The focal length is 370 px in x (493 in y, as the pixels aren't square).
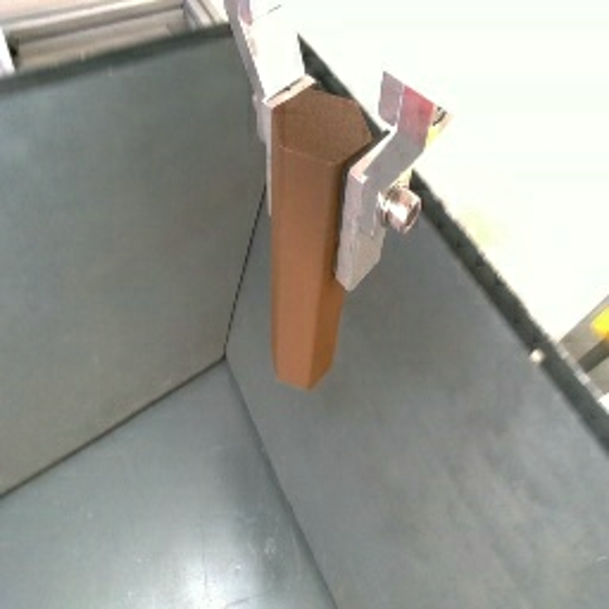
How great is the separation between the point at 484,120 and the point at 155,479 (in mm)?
393

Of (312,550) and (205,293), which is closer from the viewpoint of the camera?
(312,550)

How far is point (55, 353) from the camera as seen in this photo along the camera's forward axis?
0.975ft

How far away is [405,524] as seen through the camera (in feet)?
0.869

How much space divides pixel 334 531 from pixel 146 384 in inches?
7.43

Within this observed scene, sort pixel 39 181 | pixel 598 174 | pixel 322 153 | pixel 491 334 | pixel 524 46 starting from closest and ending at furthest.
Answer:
pixel 322 153 → pixel 491 334 → pixel 39 181 → pixel 598 174 → pixel 524 46

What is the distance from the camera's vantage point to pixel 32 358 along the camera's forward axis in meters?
0.290

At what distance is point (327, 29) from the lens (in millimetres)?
493

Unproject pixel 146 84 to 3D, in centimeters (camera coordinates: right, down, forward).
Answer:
(-12.3, -13.6, 30.0)

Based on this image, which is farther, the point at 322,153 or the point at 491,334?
the point at 491,334

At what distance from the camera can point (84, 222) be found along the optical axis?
0.960 feet

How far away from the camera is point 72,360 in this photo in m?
0.304

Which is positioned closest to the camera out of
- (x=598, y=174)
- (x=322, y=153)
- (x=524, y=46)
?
(x=322, y=153)

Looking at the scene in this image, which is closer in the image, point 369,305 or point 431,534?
point 431,534

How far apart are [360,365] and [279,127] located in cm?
19.7

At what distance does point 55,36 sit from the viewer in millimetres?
612

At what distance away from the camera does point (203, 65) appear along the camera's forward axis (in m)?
0.317

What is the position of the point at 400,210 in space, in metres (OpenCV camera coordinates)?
(0.031, -0.022, 0.112)

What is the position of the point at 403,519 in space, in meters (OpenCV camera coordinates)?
(0.076, 0.115, 0.266)

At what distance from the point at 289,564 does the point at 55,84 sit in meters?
0.333

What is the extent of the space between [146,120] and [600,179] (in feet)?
1.237

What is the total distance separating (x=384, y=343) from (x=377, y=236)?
162mm

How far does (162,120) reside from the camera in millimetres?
308
